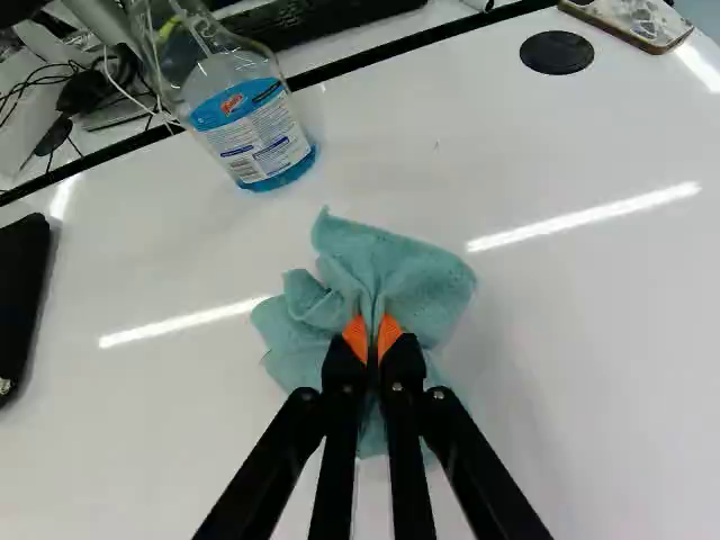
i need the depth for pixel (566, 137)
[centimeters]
29.7 cm from the camera.

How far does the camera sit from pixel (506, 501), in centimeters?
8.2 cm, roughly.

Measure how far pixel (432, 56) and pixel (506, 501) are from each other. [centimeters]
About 49.3 cm, straight-line.

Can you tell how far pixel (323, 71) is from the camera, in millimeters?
I'd say 415 mm.

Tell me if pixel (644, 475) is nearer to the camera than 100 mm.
No.

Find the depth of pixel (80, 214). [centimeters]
It's roughly 39.1 cm from the lens.

